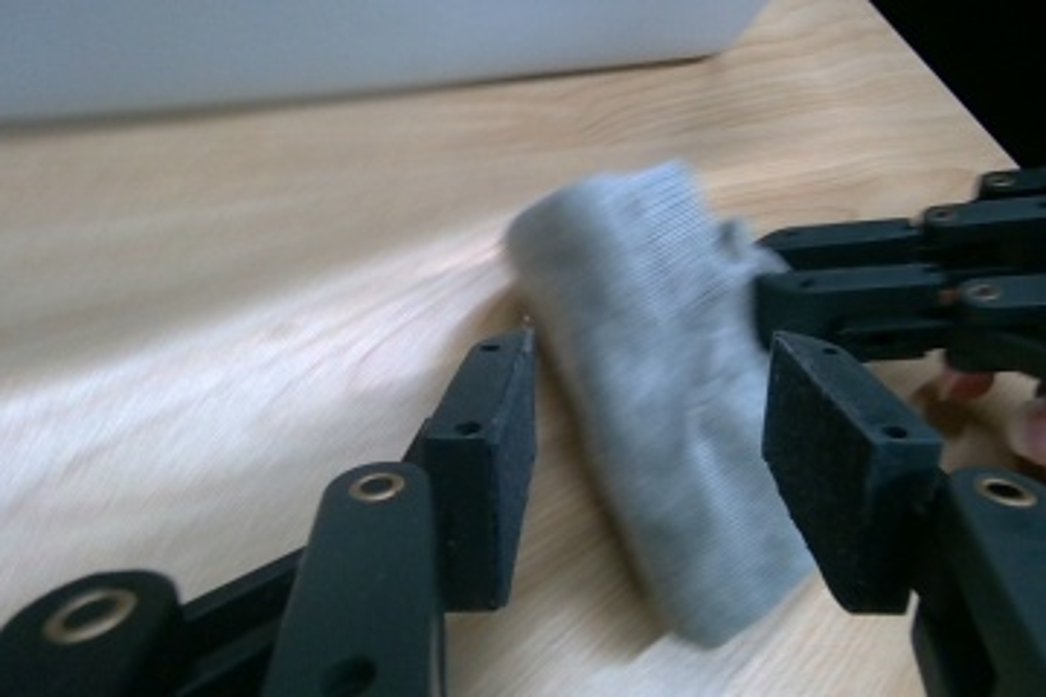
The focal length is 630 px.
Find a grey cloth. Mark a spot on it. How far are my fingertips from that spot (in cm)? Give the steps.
Where the fingertips would meet: pixel (646, 391), depth ≈ 11.4 cm
Grey cloth: pixel (637, 268), depth ≈ 12.6 cm
Forward = object depth - fingertip depth = 12.6 - 11.4 = 1.2 cm
Right of the fingertips ≈ -0.1 cm
Down from the fingertips ≈ -2.4 cm
Total distance = √(forward² + right² + down²) = √(1.2² + (-0.1)² + (-2.4)²) = 2.7 cm
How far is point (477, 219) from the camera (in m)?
0.145
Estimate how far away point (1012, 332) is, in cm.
13.0
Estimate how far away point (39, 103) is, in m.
0.101
